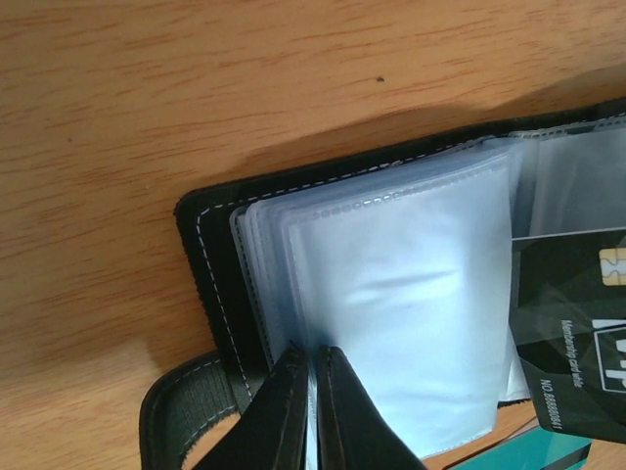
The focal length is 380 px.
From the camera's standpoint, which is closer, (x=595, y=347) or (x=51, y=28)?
(x=51, y=28)

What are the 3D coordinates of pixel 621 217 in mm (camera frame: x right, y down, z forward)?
(78, -4, 95)

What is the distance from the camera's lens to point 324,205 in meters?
0.076

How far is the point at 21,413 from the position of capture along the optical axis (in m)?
0.086

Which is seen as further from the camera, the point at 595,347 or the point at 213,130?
the point at 595,347

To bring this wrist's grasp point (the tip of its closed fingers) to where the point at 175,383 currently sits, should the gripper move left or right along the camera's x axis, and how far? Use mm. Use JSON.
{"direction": "left", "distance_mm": 33}

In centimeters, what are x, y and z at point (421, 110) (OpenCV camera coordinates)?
(2.5, -2.8, 8.7)

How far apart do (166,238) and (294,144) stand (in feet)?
0.109

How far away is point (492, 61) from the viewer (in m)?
0.087

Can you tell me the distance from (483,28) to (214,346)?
9.6 cm

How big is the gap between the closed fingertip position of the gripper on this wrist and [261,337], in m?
0.016

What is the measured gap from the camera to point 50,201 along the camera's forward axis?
7.0 cm

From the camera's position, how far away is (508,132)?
9.2 centimetres

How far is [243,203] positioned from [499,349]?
85 mm

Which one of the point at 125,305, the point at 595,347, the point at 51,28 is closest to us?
the point at 51,28

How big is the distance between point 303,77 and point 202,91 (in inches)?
0.78

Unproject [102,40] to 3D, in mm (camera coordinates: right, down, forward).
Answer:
(-35, -32, 63)

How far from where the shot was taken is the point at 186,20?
0.215 ft

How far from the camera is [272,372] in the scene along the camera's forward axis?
0.077 metres

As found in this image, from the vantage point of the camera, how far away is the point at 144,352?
3.51 inches

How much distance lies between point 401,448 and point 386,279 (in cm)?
4.0

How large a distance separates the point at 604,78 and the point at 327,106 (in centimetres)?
7.8

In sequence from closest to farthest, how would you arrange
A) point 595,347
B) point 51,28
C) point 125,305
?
point 51,28 → point 125,305 → point 595,347

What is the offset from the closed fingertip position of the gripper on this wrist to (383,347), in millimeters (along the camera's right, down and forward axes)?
(18, -5, 1)

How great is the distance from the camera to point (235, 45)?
0.228 feet

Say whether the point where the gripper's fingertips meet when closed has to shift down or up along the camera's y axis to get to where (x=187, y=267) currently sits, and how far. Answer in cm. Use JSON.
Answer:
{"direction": "up", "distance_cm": 2.6}
